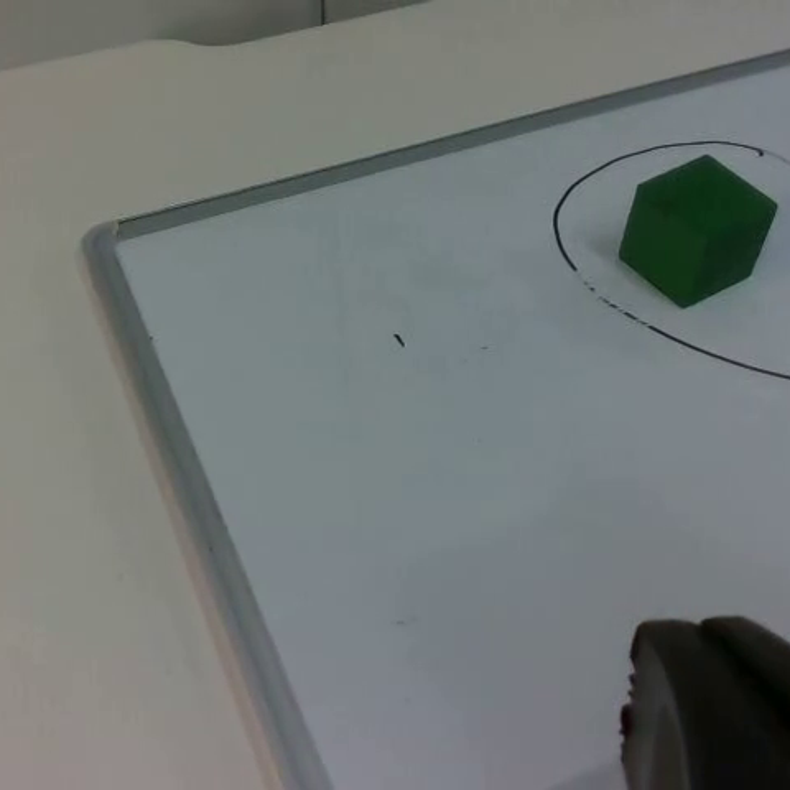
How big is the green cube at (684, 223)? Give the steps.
Physical size ≈ 7.8 cm
Opposite edges: (635, 189), (751, 270)
Size in the image = √((751 - 635)² + (270 - 189)²) = 141 px
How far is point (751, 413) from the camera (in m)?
0.488
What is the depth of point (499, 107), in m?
0.667
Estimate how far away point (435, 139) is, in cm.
64.5
